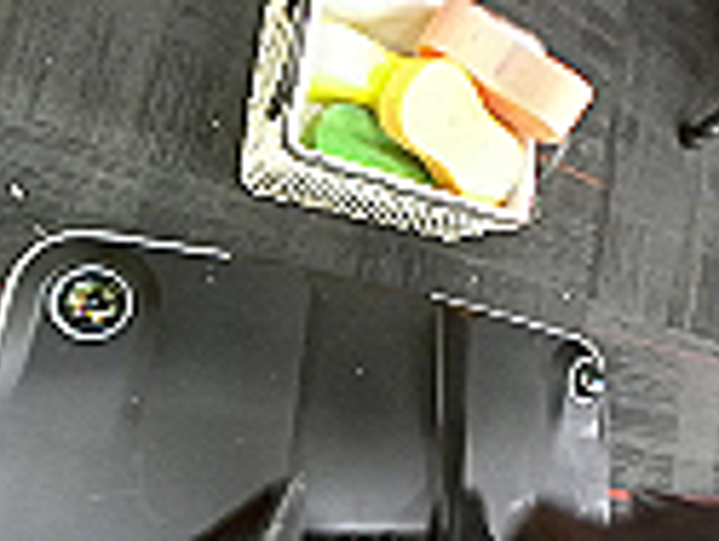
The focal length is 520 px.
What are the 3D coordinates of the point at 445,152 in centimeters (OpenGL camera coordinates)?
(11.4, 15.5, -68.0)

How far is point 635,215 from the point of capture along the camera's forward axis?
1.137 m

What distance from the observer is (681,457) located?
1.177 meters

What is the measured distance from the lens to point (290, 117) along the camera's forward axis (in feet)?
1.892

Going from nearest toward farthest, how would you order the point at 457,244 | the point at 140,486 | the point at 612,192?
the point at 140,486, the point at 457,244, the point at 612,192

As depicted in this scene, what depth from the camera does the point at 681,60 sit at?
4.094ft

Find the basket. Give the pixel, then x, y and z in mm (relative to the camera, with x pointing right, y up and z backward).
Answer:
(365,192), at (8, 99, -665)

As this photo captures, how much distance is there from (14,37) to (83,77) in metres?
0.078

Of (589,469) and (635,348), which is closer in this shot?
(589,469)

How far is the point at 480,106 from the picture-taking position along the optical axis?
2.227ft

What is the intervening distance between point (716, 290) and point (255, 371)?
1.295m

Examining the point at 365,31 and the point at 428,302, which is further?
the point at 365,31

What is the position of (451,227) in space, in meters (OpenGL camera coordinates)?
(0.143, 0.067, -0.802)

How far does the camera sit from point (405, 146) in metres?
0.687

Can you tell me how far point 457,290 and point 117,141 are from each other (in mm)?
566

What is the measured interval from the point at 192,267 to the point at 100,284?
7.0 cm

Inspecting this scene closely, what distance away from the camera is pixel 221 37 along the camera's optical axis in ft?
2.361

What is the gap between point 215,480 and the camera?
40.8 cm
